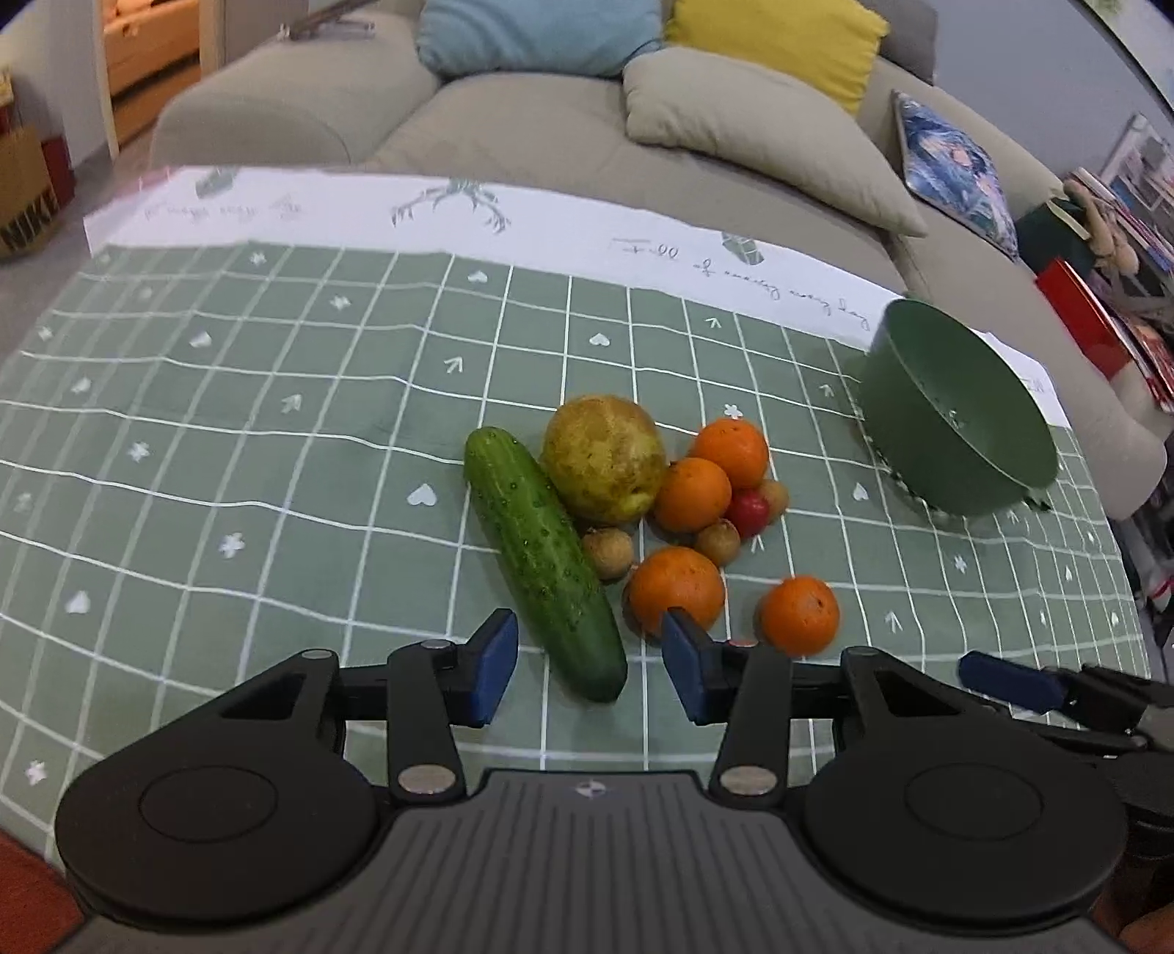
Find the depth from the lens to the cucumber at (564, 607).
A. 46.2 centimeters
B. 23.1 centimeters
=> B
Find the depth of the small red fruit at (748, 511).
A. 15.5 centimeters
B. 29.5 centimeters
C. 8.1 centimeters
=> B
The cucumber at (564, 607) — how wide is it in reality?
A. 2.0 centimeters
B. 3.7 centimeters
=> B
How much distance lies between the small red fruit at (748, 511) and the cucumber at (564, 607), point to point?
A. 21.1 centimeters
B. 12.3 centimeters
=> B
